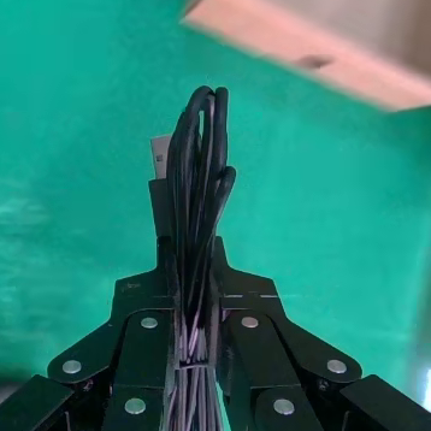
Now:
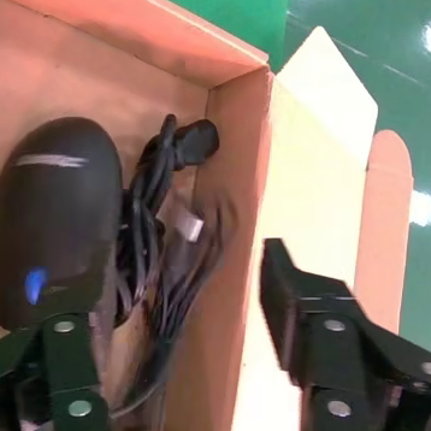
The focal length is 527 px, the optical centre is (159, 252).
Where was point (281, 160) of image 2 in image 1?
out of view
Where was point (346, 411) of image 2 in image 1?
on the gripper
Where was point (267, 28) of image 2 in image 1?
out of view
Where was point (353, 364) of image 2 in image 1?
on the gripper
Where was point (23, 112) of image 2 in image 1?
out of view
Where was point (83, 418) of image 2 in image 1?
on the gripper
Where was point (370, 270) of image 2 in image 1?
out of view
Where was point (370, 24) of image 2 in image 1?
out of view
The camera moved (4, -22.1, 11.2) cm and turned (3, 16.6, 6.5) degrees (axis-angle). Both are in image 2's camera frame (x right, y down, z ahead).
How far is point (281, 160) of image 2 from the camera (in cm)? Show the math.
Same point in image 1: out of view, so can't triangulate
Depth by eye ~ 35.0 cm
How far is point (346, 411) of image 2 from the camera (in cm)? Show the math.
Same point in image 1: it moves with the camera, so can't triangulate
Depth by eye ~ 9.1 cm
